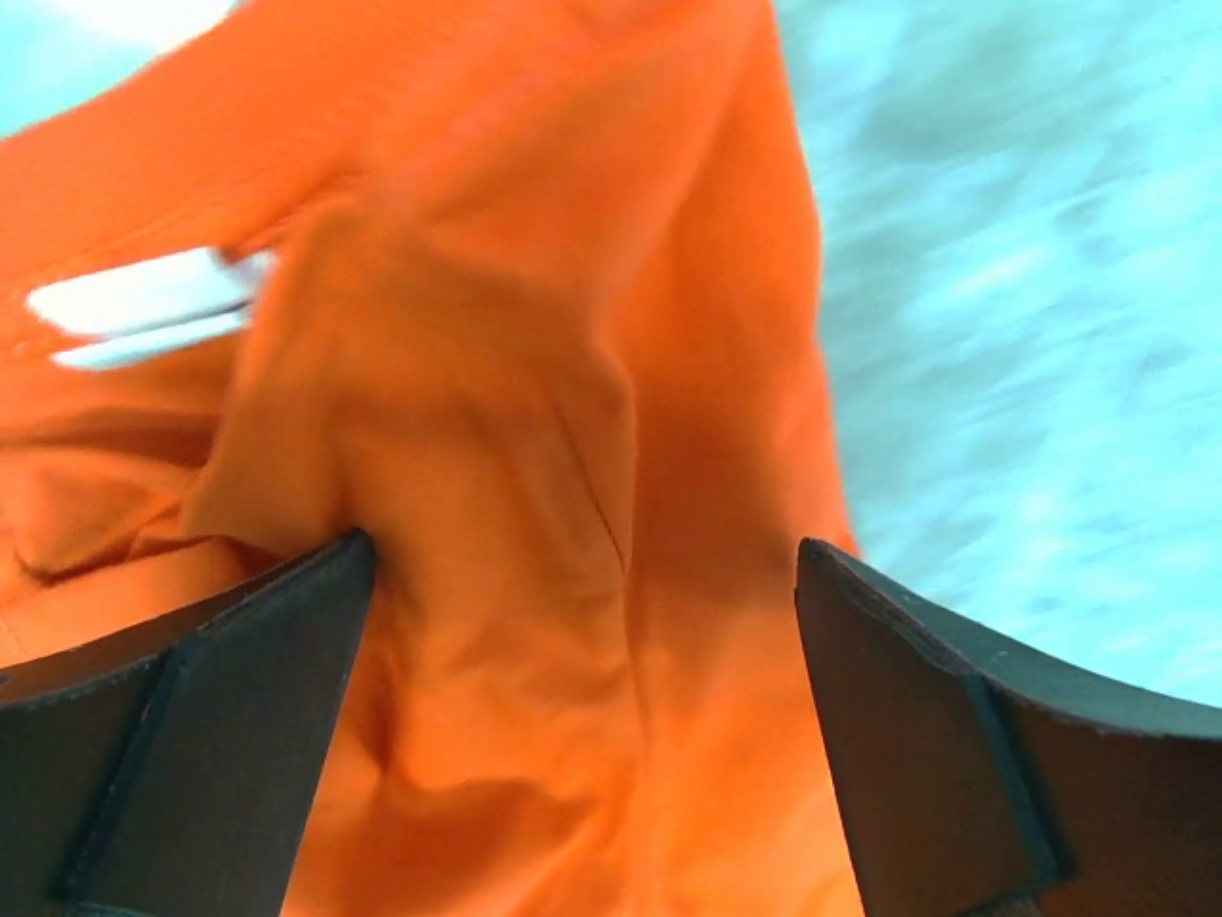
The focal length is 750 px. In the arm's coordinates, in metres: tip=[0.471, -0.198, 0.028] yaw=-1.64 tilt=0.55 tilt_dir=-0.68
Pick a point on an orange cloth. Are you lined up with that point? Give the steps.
Orange cloth: at (527, 358)
Spot straight below the gripper: (578, 552)
Offset right in the picture ≈ -0.009 m
Offset up in the picture ≈ 0.040 m
Picture right, in the arm's axes = (cos(yaw), sin(yaw)) = (cos(-1.64), sin(-1.64)) = (-0.069, -0.998)
Picture up, in the arm's axes = (-sin(yaw), cos(yaw)) = (0.998, -0.069)
Move = offset right × picture right + offset up × picture up = -0.009 × (-0.069, -0.998) + 0.040 × (0.998, -0.069) = (0.041, 0.006) m
Goal = tip + move = (0.471, -0.198) + (0.041, 0.006) = (0.512, -0.192) m
Distance to move = √(0.041² + 0.006²) = 0.041 m
Lined up (within 0.02 m)? 0.041 ≥ 0.02, so no
